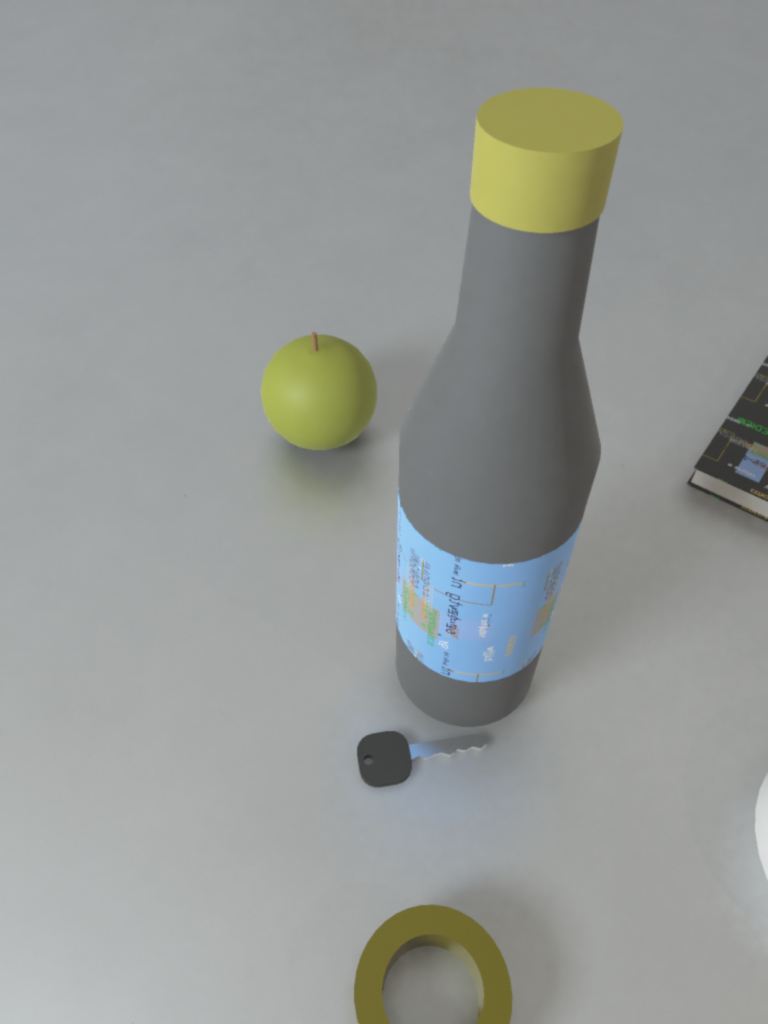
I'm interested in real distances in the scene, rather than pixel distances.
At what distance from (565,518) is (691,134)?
575 millimetres

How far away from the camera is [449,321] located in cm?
49.2

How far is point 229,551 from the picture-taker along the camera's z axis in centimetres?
37.7

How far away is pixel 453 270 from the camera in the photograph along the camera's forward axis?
1.731 ft

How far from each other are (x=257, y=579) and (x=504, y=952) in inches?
7.32

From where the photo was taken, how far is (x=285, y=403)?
0.383 metres

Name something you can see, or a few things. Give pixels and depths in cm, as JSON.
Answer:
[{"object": "bottle", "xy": [504, 414], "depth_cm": 19.8}]

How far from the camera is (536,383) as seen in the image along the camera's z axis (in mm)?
193

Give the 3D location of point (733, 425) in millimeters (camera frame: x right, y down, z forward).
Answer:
(186, -46, 412)

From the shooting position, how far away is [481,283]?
0.179m

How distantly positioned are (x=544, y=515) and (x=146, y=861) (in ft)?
0.648

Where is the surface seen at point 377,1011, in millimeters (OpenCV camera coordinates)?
(-2, 155, 240)

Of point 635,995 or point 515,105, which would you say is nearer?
point 515,105

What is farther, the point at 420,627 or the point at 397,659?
the point at 397,659

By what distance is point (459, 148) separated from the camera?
0.639 metres

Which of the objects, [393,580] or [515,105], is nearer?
[515,105]

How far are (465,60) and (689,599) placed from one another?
2.050 ft

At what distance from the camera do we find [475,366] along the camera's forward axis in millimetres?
195
